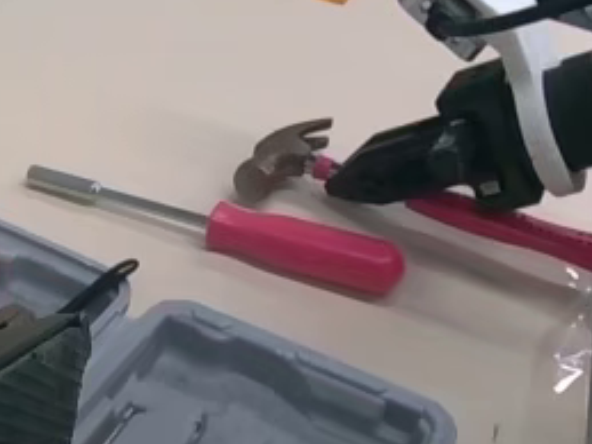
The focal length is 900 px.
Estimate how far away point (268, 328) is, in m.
0.360
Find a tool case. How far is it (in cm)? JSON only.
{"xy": [222, 431], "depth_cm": 29.7}
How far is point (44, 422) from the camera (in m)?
0.089
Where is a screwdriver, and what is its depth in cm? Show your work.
Position in the image: (328, 255)
Edge pixels: (28, 180), (403, 274)
Size in the image = sqrt((403 - 28)^2 + (274 - 180)^2) = 387 px
Physical size ≈ 17.2 cm
Depth = focal length * physical size / size in the image = 900 * 17.2 / 387 = 40.0 cm
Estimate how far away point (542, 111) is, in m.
0.373
